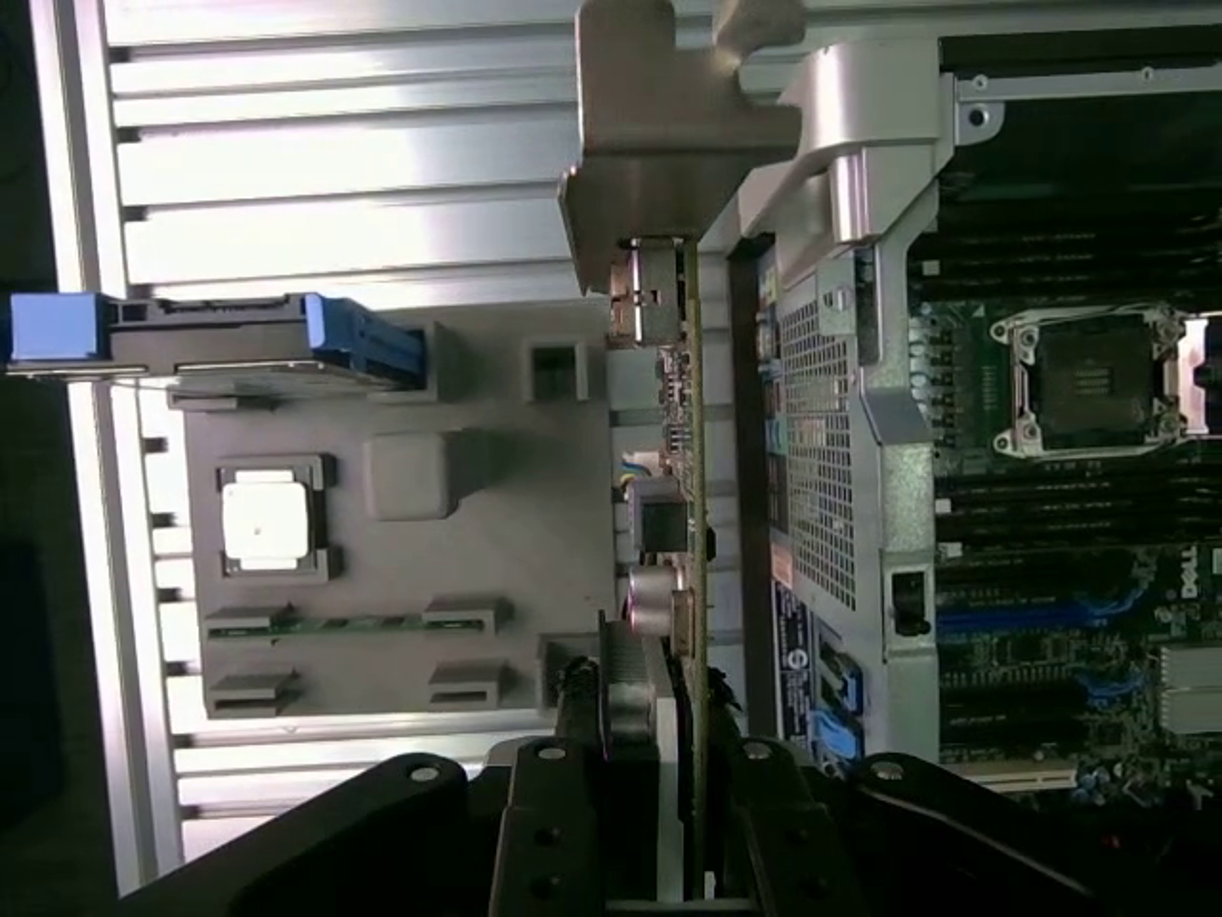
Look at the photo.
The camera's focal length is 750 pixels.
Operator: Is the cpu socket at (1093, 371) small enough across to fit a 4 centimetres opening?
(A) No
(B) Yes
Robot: A
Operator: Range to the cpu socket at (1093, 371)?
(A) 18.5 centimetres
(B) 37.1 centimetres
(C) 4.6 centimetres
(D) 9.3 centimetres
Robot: B
